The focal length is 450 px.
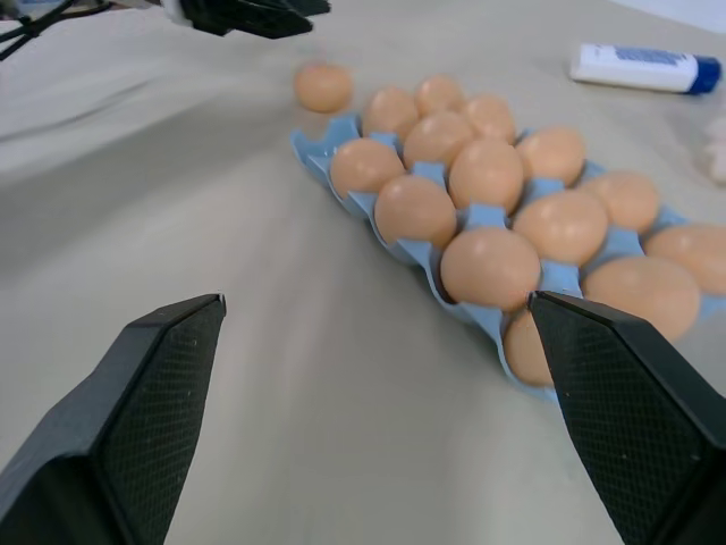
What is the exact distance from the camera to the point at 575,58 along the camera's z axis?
46.5cm

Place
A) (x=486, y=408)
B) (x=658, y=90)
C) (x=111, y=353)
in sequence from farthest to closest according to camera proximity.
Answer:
1. (x=658, y=90)
2. (x=486, y=408)
3. (x=111, y=353)

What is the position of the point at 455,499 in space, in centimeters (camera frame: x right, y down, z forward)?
(3.8, 8.8, 17.1)

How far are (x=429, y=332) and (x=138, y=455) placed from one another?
18.3 cm

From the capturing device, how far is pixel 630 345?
69 millimetres

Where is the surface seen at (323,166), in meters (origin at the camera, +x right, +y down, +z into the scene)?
(-0.021, -0.068, 0.290)

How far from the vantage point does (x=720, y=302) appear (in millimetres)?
217

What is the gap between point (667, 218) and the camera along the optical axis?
0.24 meters

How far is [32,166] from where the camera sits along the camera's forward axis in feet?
1.06

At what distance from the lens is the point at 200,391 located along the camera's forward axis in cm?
8.7

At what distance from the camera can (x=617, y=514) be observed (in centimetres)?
7.0

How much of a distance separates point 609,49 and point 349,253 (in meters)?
0.38

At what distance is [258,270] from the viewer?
10.24 inches

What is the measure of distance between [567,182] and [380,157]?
11.8 centimetres

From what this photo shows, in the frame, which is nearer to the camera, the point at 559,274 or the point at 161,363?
the point at 161,363

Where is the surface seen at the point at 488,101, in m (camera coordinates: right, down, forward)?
(0.091, -0.117, 0.306)

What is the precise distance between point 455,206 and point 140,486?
22.6cm

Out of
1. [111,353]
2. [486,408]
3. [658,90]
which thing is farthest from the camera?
[658,90]

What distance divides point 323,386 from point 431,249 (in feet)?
0.28

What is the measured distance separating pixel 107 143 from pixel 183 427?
1.135ft

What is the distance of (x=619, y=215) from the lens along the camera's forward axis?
0.24m

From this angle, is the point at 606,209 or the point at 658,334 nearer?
the point at 658,334
